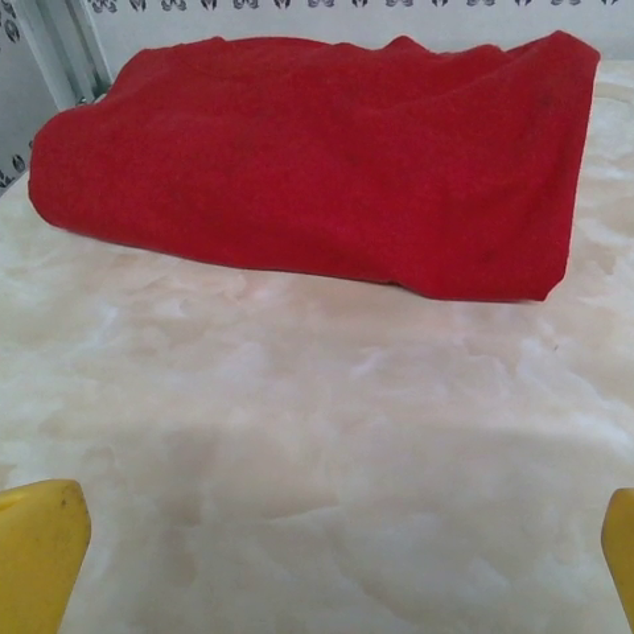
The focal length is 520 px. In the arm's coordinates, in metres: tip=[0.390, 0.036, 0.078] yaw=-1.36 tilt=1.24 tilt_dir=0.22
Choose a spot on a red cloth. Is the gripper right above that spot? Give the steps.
Red cloth: pixel (400, 164)
Going straight down, the gripper lands at: (350, 619)
Gap right in the picture: about 0.021 m
Gap up in the picture: about 0.151 m
Picture right, in the arm's axes = (cos(yaw), sin(yaw)) = (cos(-1.36), sin(-1.36)) = (0.209, -0.978)
Picture up, in the arm's axes = (-sin(yaw), cos(yaw)) = (0.978, 0.209)
Move = gap right * picture right + gap up * picture up = 0.021 * (0.209, -0.978) + 0.151 * (0.978, 0.209) = (0.152, 0.011) m
Goal = tip + move = (0.390, 0.036) + (0.152, 0.011) = (0.542, 0.047) m
Distance to move = sqrt(0.152^2 + 0.011^2) = 0.152 m
Lined up (within 0.02 m)? 0.152 >= 0.02, so no
